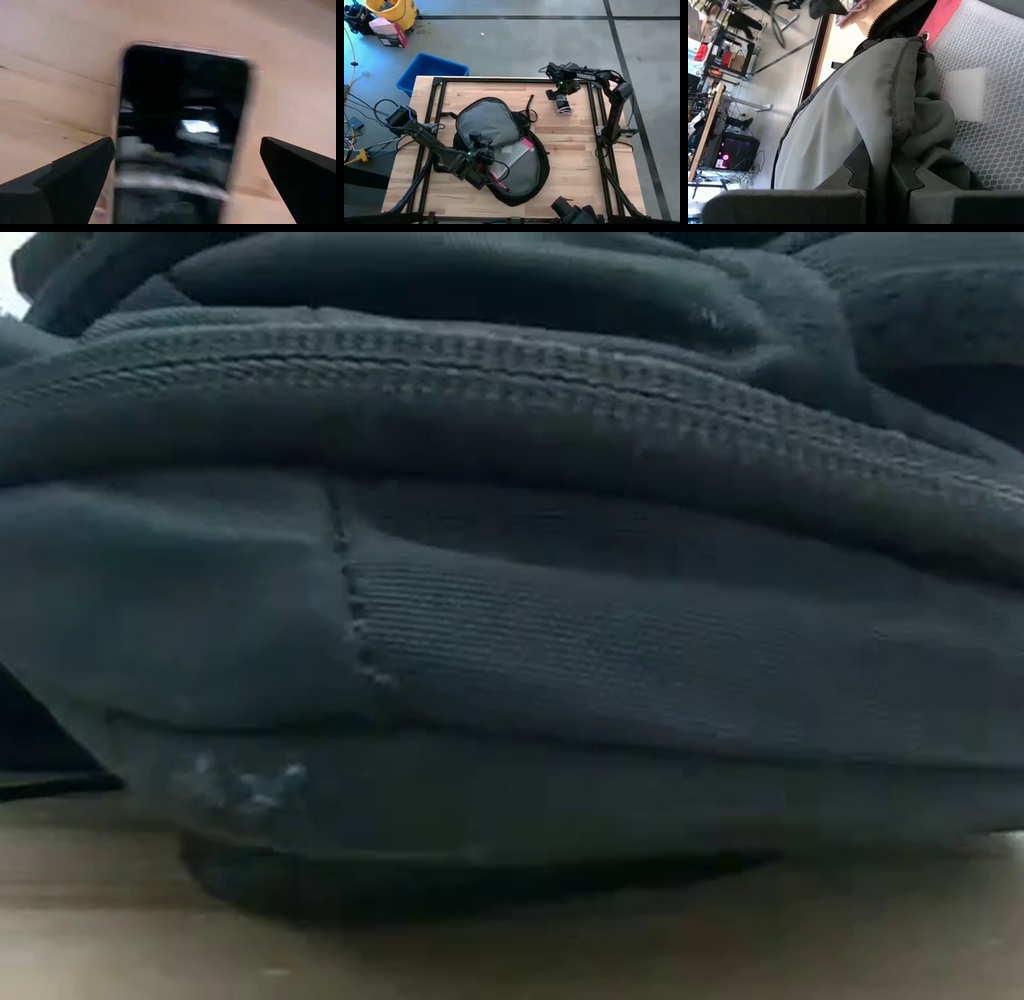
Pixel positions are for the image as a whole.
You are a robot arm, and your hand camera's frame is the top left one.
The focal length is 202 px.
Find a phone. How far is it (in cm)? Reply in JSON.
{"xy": [178, 130], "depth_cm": 12.3}
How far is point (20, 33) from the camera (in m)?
0.105
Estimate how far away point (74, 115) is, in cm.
12.4
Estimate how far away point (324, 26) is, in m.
0.120
